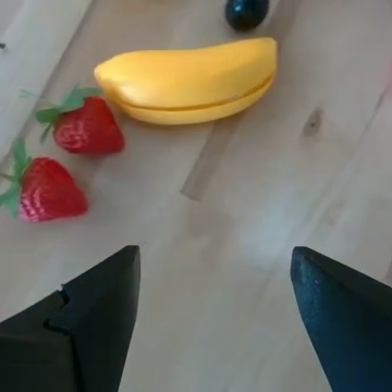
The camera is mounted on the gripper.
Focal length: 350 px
Is the banana near (187, 80)'s width bigger than 0.08 m? (Y/N) -> N
Camera distance of the banana near (187, 80)? (in m) Number only. -> 0.164
Measure longest side of the banana near (187, 80). (in m) Number only. -> 0.086
